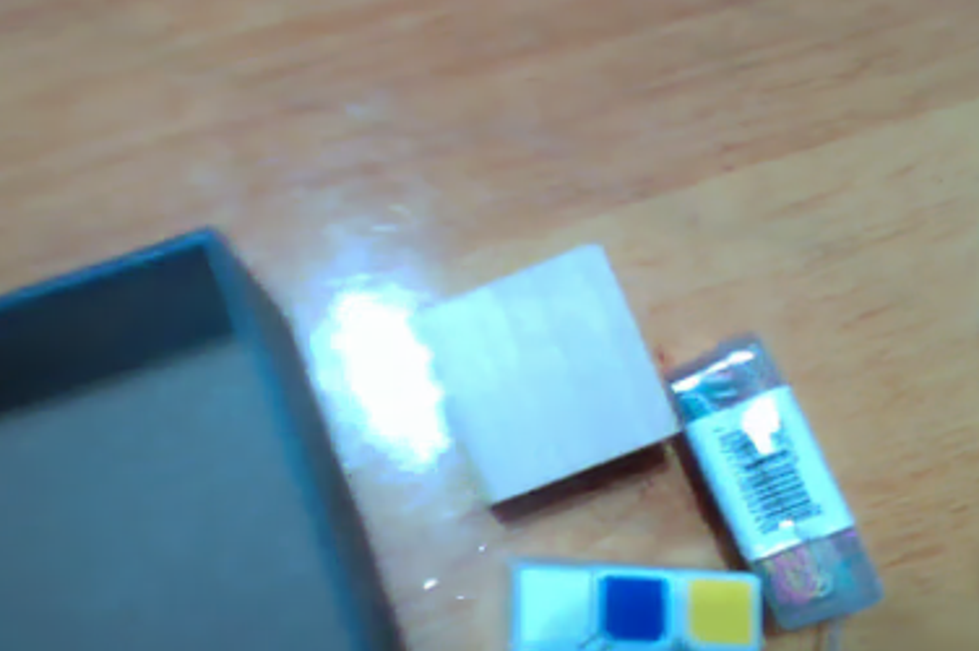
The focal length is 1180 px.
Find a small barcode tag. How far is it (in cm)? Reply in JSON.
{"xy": [772, 516], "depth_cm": 34.2}
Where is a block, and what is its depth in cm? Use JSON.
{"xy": [550, 378], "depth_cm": 34.5}
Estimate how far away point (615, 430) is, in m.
0.342
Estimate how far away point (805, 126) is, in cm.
39.4
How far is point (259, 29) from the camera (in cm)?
40.0
